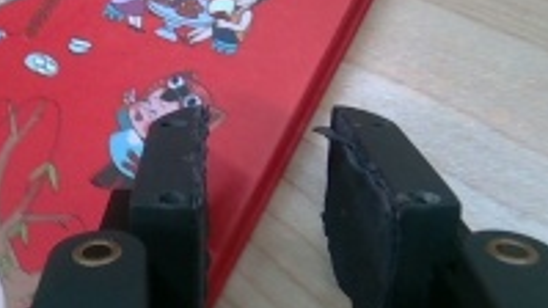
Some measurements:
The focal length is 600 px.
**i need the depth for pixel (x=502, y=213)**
11.1 cm.

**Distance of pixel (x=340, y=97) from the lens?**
11.7 cm.

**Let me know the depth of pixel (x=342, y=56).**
11.7 cm.

